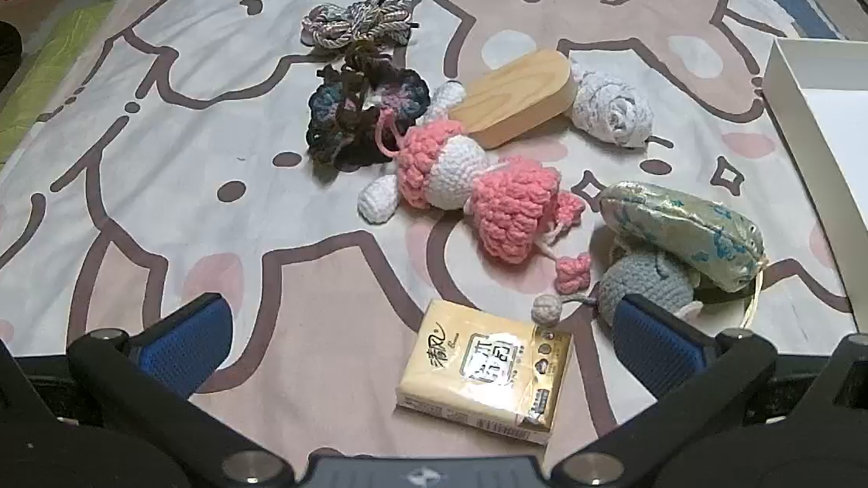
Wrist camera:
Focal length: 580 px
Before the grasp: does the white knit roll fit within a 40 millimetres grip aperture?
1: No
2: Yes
1
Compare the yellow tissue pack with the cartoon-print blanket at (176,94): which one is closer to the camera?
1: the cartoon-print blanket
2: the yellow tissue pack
2
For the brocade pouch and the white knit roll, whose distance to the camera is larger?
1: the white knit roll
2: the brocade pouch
1
